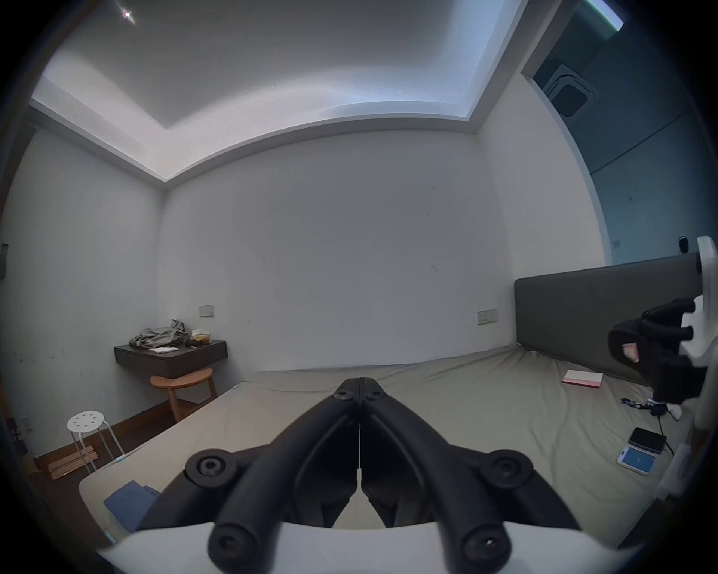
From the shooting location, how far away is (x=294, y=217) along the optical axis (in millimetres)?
1471

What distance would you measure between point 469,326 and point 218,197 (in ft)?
7.58

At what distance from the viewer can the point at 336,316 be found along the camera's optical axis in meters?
1.43

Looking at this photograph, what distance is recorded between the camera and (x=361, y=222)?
1447mm

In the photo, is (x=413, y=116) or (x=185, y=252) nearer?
(x=413, y=116)

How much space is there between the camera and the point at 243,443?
1.862 ft

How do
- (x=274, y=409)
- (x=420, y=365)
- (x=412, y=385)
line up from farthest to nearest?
(x=420, y=365), (x=412, y=385), (x=274, y=409)

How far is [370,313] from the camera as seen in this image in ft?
4.65

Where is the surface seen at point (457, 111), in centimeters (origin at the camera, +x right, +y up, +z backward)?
(88.9, 158.8, -134.0)

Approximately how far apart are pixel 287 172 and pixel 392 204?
890 millimetres

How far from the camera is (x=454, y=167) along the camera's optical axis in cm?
143.3

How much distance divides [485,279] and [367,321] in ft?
3.03

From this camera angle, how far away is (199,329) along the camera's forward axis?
133.8 cm

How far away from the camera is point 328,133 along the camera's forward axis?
4.761 feet

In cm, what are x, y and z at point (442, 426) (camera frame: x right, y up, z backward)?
(30.2, -50.4, -62.3)

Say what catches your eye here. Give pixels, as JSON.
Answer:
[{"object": "wall shelf", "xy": [171, 357]}, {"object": "pink box", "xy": [582, 379]}, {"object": "dark case", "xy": [647, 438]}, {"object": "phone", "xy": [635, 460]}]

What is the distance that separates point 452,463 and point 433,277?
4.763 ft

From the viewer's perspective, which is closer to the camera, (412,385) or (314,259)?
(412,385)
